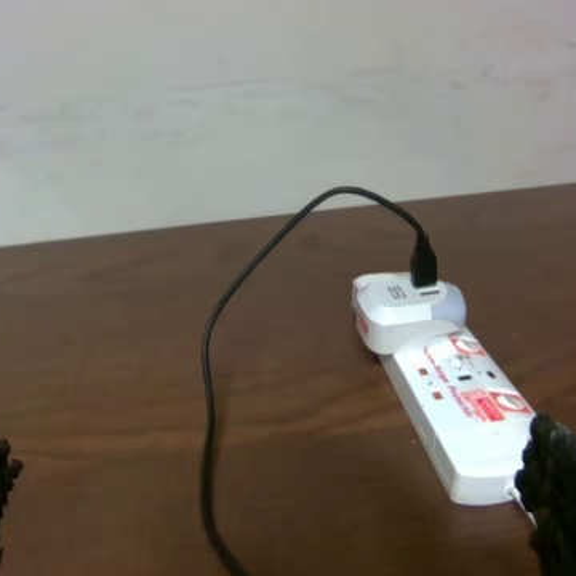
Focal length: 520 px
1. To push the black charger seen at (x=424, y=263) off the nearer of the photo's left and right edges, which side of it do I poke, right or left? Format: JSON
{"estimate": "left"}
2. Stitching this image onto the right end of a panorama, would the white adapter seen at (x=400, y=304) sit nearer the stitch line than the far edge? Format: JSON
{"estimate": "no"}
